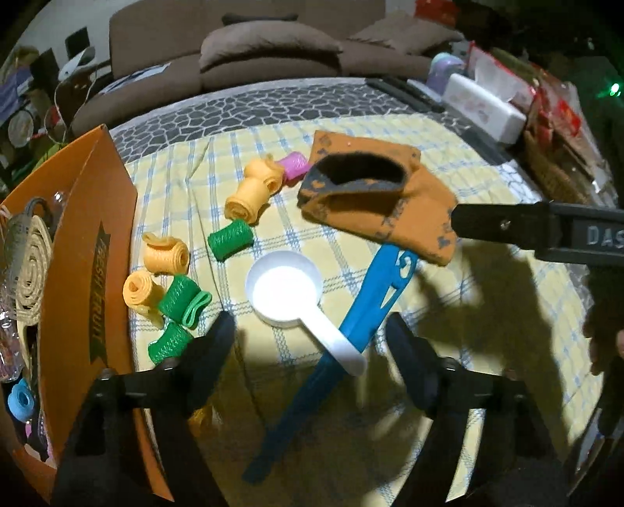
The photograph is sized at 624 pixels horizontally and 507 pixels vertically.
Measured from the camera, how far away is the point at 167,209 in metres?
0.194

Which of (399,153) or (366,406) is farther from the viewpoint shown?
(399,153)

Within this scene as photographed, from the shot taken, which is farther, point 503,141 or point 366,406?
point 503,141

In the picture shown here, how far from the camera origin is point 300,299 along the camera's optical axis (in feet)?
0.447

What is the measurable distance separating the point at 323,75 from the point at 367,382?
1002 mm

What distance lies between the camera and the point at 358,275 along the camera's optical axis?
17.0cm

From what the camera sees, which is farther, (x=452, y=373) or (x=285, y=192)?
(x=285, y=192)

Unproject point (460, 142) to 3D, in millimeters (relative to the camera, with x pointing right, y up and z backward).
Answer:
(243, 175, -304)

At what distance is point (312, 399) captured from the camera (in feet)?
0.390

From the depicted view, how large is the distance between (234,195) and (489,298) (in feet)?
0.741

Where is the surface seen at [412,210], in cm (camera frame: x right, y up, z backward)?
(8.2, 3.3, -18.0)

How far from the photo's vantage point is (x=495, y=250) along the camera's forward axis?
0.188 metres

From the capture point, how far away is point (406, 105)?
14.87 inches

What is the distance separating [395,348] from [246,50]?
3.048ft

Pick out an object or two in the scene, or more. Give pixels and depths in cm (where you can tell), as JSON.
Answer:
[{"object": "white scoop", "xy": [288, 291], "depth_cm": 13.9}, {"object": "yellow checked cloth", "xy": [276, 144], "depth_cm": 25.8}, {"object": "orange cardboard box", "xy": [90, 249]}]

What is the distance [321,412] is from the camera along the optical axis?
116 mm

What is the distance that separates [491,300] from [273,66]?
3.048 ft

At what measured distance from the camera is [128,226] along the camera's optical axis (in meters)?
0.171
